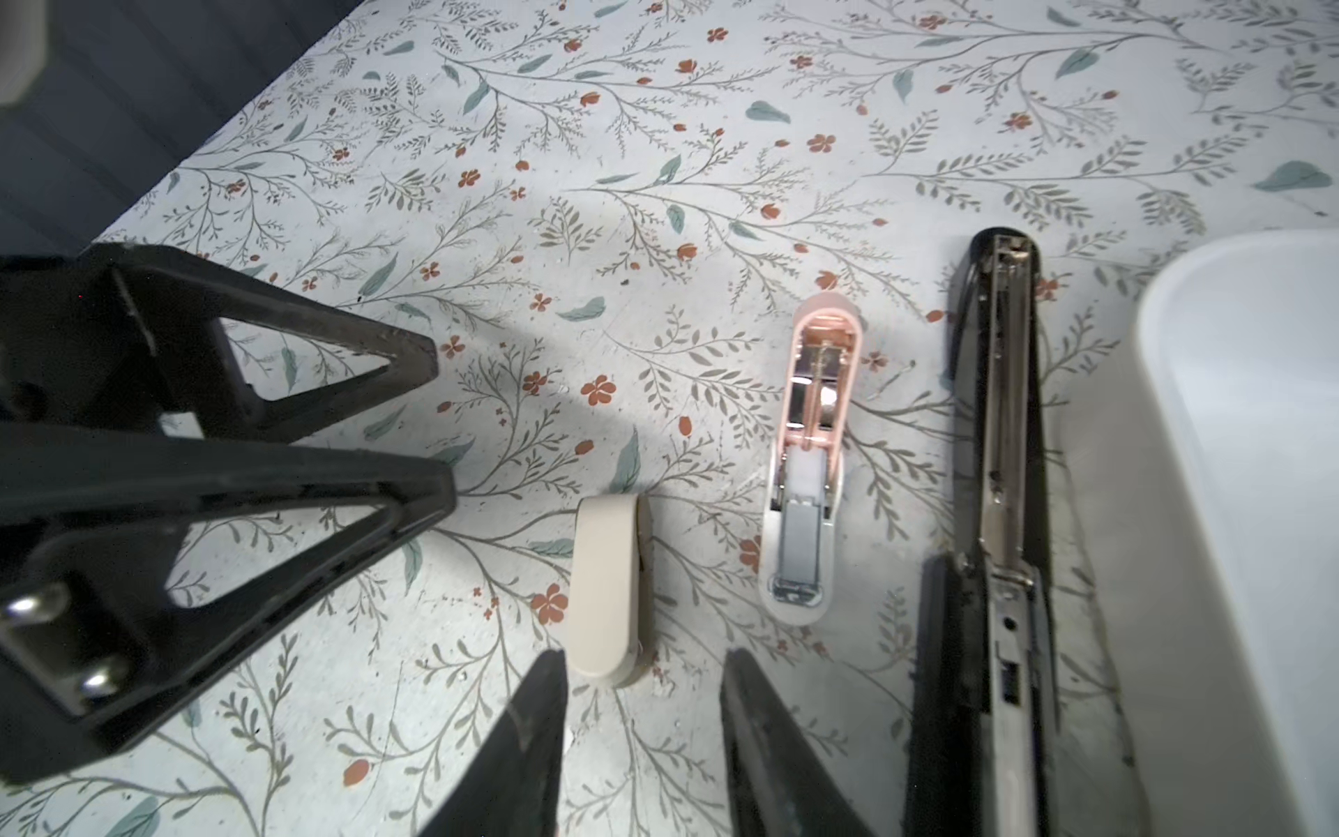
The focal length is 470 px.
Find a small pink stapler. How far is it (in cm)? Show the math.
Location: (825, 344)
Edge pixels: (789, 623), (828, 292)
Apparent size = √((828 - 789)² + (623 - 292)²) = 333 px
Physical size ≈ 11.2 cm
Depth = focal length · physical size / apparent size = 470 · 11.2 / 333 = 15.8 cm
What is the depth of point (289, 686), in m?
0.200
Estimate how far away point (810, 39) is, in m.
0.334
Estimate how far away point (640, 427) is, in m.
0.225
